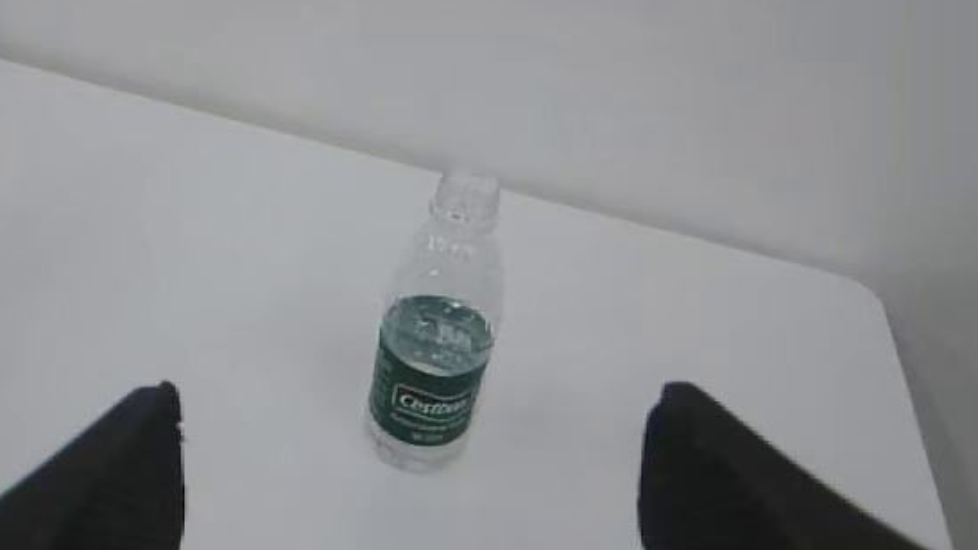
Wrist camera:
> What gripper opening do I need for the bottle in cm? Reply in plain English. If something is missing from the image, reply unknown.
Side to side, the width of the bottle is about 6 cm.
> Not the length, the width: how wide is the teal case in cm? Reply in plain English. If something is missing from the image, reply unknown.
unknown
